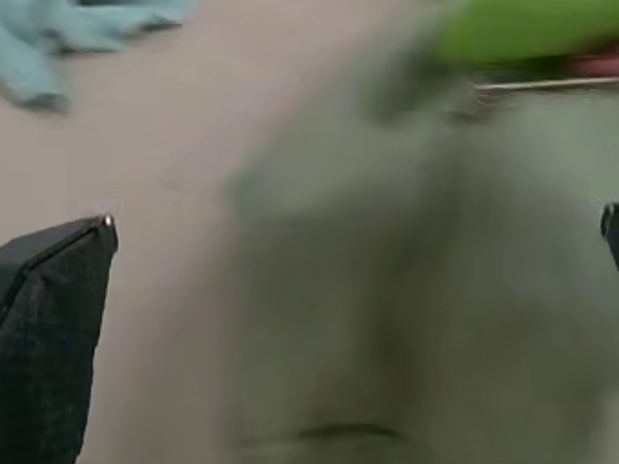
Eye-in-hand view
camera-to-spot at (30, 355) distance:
0.073 m
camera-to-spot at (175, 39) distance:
0.487 m
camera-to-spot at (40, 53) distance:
0.436 m
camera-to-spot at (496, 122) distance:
0.156 m
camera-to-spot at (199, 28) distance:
0.500 m
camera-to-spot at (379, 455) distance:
0.195 m
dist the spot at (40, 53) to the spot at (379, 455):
0.347 m
